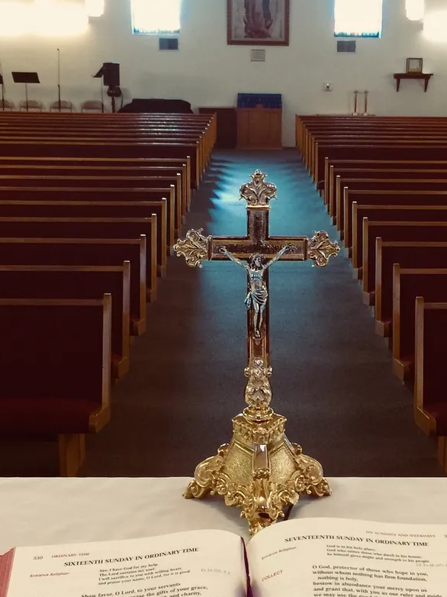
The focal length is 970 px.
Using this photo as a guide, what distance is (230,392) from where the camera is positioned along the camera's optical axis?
3924mm

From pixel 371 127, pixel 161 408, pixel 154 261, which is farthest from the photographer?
pixel 371 127

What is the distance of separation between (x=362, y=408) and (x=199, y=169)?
6.13 metres

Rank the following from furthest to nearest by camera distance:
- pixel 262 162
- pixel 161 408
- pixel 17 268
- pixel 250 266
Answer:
pixel 262 162, pixel 161 408, pixel 17 268, pixel 250 266

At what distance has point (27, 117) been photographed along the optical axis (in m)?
11.1

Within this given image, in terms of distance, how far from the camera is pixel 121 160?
654cm

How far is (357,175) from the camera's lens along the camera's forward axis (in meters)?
5.70

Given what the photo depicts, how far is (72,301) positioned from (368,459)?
1168 mm

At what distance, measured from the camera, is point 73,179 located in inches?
213

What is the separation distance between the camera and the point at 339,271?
623cm

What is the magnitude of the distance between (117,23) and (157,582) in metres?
16.2

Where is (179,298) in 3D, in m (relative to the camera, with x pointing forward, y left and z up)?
(5.55, 0.25, -0.01)

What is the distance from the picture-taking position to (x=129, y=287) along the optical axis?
3348 millimetres

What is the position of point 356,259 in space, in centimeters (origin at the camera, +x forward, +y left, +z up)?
(481, -67, 19)

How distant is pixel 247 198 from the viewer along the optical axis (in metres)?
1.18

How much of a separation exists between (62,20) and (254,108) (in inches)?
138

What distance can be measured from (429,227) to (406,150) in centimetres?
344

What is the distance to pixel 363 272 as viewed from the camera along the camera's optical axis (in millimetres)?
4354

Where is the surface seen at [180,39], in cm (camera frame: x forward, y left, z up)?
(1624, 69, 426)

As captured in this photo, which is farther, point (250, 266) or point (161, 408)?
point (161, 408)

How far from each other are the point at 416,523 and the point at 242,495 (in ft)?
0.66

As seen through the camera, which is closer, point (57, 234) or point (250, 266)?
point (250, 266)

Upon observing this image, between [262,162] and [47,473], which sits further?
[262,162]
